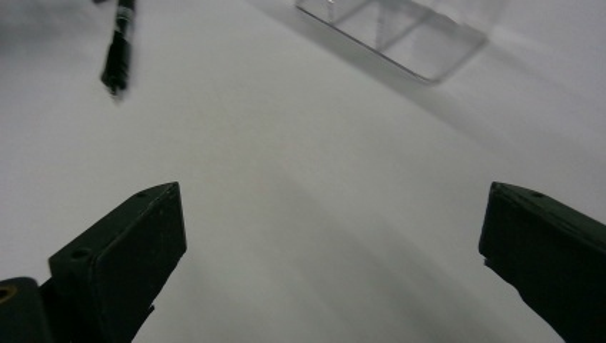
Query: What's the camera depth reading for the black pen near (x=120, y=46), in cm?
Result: 22.1
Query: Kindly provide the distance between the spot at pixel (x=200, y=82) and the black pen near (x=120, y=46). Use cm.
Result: 7.5
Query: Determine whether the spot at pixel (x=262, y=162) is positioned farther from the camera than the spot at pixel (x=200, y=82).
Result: no
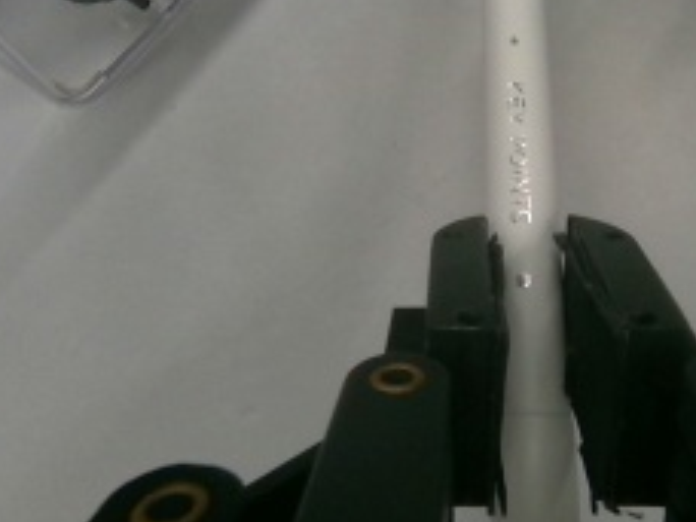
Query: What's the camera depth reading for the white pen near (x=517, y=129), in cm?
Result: 9.2
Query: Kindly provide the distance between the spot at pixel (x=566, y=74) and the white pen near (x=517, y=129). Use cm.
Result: 9.4
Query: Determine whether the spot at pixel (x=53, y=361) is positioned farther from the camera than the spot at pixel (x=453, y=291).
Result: yes
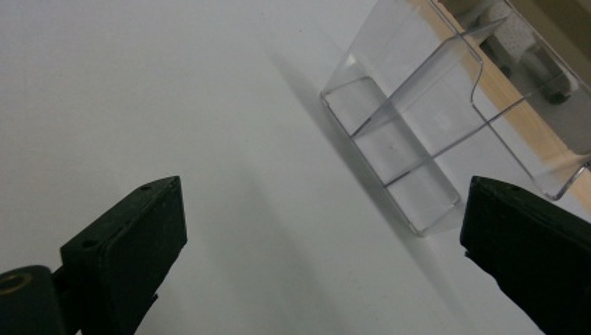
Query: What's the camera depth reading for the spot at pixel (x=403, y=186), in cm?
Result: 22.0
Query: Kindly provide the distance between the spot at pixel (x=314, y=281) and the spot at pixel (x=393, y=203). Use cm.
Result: 8.1
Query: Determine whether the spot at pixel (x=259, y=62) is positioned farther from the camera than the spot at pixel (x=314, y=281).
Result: yes
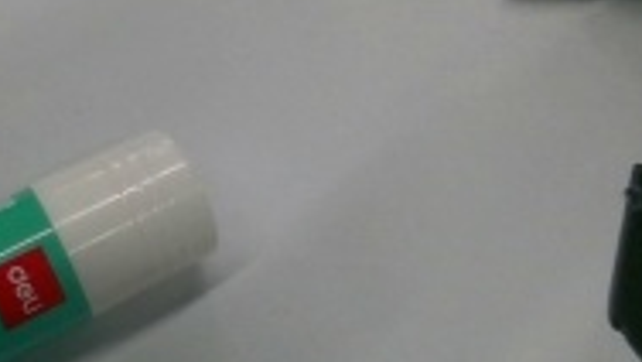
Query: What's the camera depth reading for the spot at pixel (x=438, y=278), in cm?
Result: 15.4
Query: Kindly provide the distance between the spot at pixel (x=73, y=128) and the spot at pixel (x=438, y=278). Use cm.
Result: 8.2
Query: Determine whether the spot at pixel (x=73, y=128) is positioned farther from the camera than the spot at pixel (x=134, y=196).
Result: yes
